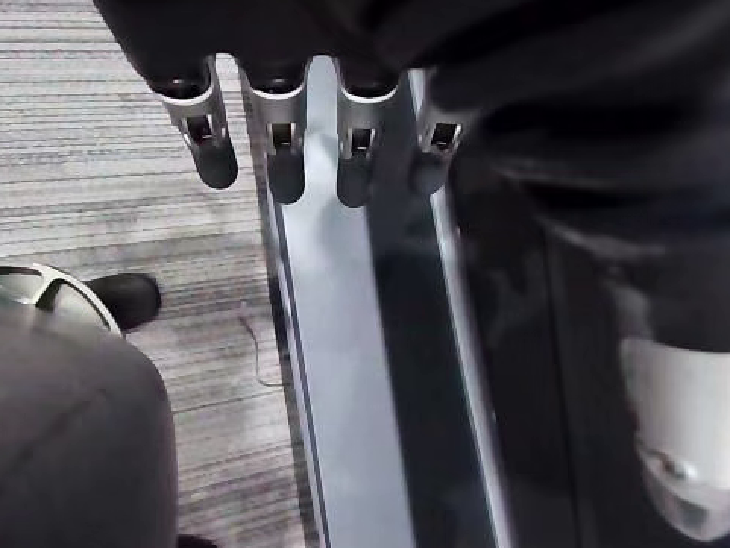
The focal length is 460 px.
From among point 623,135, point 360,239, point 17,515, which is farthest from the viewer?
point 360,239

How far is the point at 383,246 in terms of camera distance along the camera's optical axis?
50.5 cm

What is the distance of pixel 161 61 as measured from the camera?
0.087 m

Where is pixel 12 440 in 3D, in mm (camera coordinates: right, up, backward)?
(-80, -38, -98)

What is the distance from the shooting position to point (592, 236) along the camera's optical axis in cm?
7.9

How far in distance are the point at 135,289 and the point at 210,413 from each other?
17.6cm

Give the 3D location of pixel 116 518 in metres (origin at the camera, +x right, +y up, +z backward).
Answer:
(-0.060, -0.059, -0.104)

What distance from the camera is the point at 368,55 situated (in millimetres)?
83

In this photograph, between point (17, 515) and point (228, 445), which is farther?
point (228, 445)

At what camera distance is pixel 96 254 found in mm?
527

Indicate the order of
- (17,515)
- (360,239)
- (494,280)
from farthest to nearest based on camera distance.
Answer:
(494,280) > (360,239) > (17,515)

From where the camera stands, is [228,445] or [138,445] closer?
[138,445]

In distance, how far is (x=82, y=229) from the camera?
524 millimetres

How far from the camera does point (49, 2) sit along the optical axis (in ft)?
1.741

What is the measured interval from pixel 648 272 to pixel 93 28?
2.153 feet

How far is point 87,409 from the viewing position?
0.122 metres

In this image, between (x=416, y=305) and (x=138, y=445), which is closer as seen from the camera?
(x=138, y=445)

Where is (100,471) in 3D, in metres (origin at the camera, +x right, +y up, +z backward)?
(-0.066, -0.049, -0.109)

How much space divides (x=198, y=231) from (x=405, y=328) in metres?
0.283

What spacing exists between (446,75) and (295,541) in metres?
0.673

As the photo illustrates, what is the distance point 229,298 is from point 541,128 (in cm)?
54.0

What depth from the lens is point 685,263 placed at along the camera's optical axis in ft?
0.238

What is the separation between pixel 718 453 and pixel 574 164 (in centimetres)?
6.8
